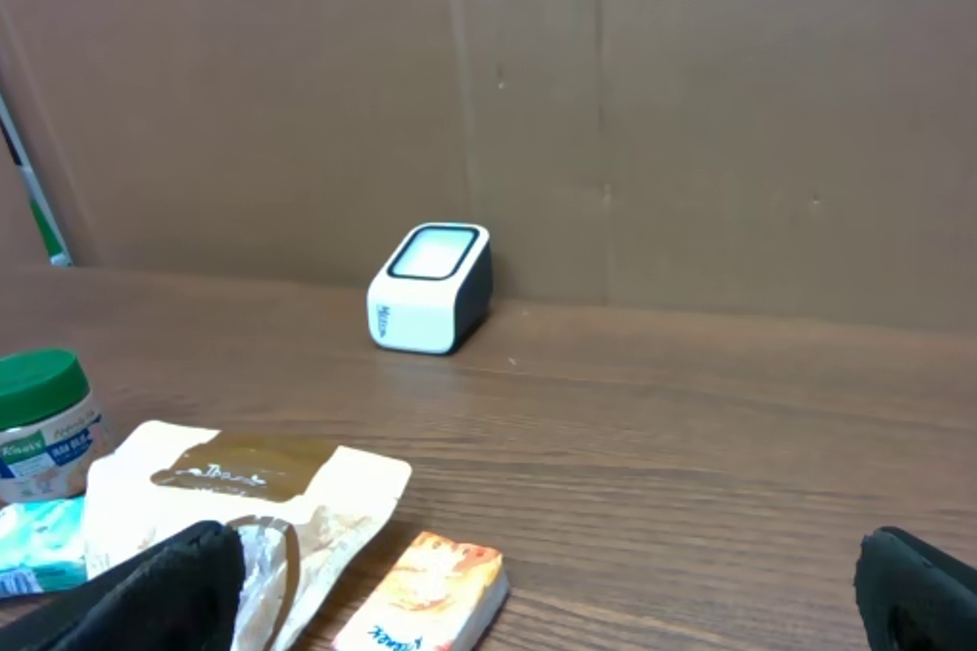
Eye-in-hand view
(1) Give the lateral move that would center the gripper on the teal packet.
A: right by 11.2 inches
B: left by 11.2 inches
Solution: B
(2) In the end effector frame, what up/down move lines me up with the teal packet?
A: up by 6.8 inches
B: down by 6.8 inches
Solution: B
(3) What's the remaining forward stroke to the Knorr jar?
A: 5.1 inches
B: 9.5 inches
Solution: B
(4) Is the gripper going to be short of the teal packet even after moving 11 inches in the direction it points?
A: No
B: Yes
Solution: A
(5) left or right of the jaws: the Knorr jar
A: left
B: right
Solution: A
